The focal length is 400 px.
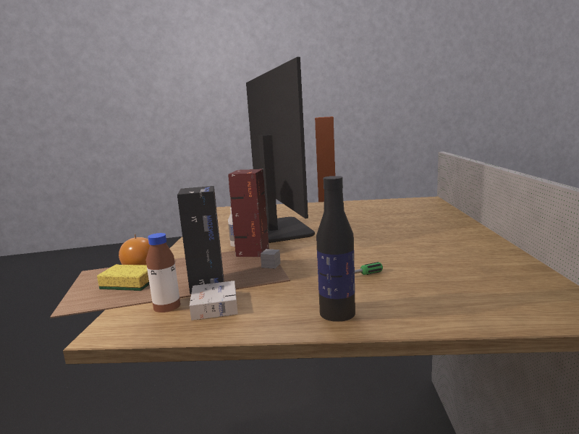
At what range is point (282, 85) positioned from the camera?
0.952 m

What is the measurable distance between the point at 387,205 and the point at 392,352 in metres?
0.886

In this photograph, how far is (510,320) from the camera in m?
0.625

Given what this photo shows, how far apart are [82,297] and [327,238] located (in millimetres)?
517

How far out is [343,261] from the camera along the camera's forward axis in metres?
0.630

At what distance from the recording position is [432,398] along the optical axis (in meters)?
1.627

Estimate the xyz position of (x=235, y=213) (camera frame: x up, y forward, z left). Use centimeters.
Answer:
(0.8, 95.6, 12.8)

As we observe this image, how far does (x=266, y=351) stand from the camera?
0.606m

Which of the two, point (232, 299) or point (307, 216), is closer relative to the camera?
point (232, 299)

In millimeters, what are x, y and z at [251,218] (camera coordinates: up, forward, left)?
(-4, 952, 90)

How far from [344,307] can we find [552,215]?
0.481 m

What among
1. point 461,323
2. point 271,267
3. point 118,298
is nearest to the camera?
point 461,323

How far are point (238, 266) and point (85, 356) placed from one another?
1.217 ft

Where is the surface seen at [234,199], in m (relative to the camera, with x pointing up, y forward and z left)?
(0.042, 0.947, 0.130)

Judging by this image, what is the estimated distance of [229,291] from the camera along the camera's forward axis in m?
0.728

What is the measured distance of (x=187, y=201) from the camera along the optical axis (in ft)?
2.439

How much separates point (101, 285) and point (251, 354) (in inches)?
15.95

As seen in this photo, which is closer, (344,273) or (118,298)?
(344,273)

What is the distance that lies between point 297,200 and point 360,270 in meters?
0.235

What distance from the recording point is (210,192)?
29.37 inches

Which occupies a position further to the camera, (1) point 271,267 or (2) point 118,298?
(1) point 271,267

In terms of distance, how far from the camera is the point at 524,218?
0.906m

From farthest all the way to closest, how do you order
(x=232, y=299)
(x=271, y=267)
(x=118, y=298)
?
(x=271, y=267) → (x=118, y=298) → (x=232, y=299)
